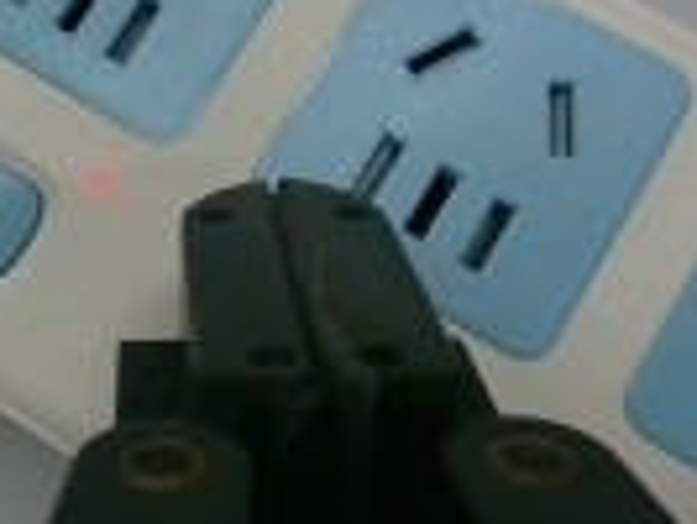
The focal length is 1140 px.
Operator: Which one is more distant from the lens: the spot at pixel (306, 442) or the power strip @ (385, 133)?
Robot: The power strip @ (385, 133).
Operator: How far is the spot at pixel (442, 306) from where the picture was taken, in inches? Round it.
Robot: 5in.
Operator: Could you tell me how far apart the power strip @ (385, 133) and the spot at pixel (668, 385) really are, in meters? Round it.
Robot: 0.04m.
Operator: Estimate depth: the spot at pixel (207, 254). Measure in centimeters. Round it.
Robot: 9cm.
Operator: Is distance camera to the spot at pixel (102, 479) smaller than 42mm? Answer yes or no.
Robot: No.
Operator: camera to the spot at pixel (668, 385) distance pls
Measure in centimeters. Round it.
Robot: 12cm.
